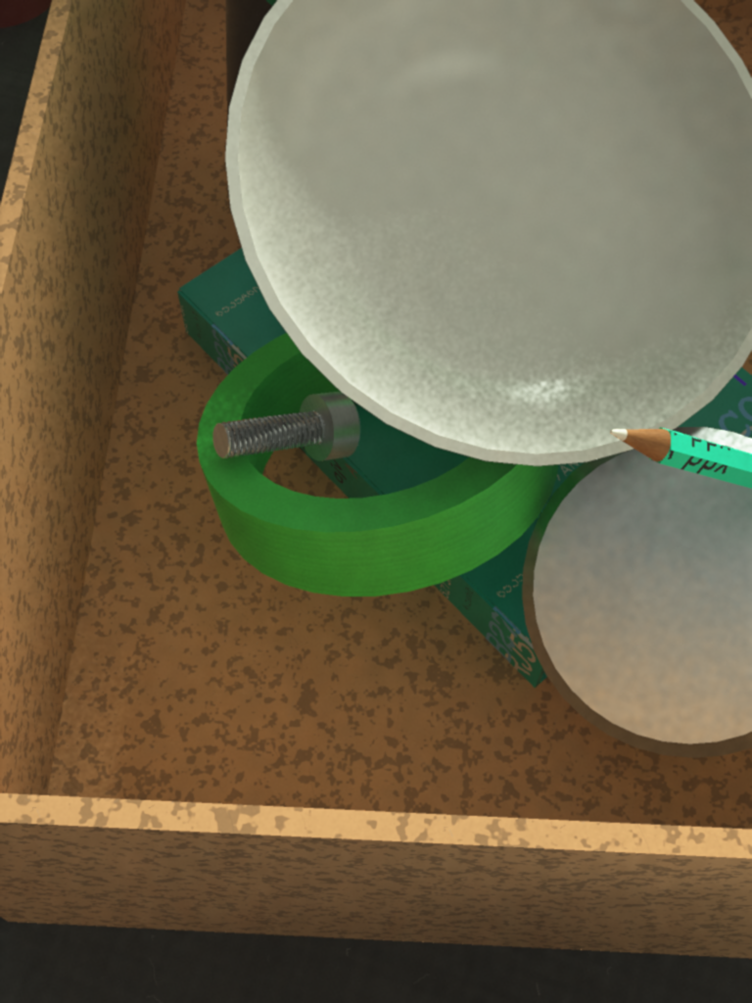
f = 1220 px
* **the bowl at (501, 213) depth:** 34.1 cm
* **real distance the bowl at (501, 213) to the bolt at (308, 428):** 8.1 cm
* **depth gap the bolt at (308, 428) vs the spot at pixel (545, 837):** 10.7 cm
* **est. distance the spot at pixel (640, 582) to the spot at pixel (158, 43):** 28.7 cm
* **depth to the spot at pixel (640, 582):** 31.3 cm
